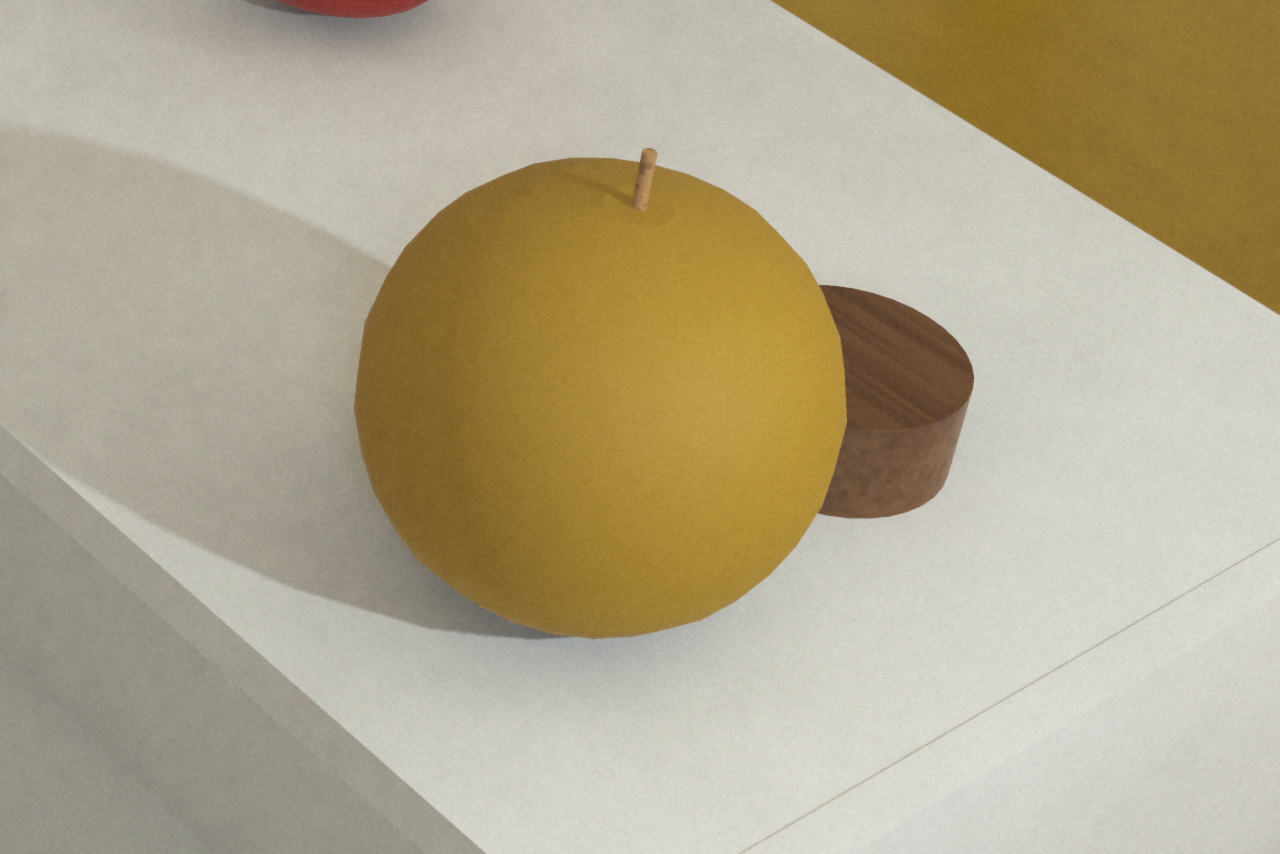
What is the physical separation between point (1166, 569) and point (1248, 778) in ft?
0.211

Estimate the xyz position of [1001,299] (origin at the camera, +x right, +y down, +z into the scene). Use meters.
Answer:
(0.075, -0.026, 0.626)

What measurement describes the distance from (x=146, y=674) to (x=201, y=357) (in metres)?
0.137

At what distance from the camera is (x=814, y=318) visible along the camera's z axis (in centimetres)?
48.9

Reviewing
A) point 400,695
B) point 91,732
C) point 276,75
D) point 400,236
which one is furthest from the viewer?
point 91,732

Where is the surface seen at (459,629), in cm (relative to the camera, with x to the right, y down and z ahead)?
(-3.1, 3.4, 51.0)

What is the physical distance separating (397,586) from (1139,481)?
0.501 ft

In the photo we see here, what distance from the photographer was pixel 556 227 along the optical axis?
478 mm

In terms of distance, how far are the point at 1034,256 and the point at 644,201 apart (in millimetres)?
180

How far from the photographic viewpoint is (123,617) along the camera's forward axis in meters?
0.675

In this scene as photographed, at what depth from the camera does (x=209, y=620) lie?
50.4cm

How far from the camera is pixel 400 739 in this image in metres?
0.485

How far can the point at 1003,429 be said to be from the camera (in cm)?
58.7

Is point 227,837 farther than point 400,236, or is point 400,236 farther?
point 227,837

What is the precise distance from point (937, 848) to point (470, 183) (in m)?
0.192

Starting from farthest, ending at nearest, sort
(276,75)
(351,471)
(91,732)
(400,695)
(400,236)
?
(91,732) → (276,75) → (400,236) → (351,471) → (400,695)

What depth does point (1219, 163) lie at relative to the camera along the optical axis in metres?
2.741

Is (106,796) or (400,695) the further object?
(106,796)

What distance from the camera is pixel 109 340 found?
56.0cm

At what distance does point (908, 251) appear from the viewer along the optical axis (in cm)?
63.5

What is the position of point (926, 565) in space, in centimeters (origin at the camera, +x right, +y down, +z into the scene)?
(5.2, 2.5, 54.7)

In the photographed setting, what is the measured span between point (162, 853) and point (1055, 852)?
22.5 cm
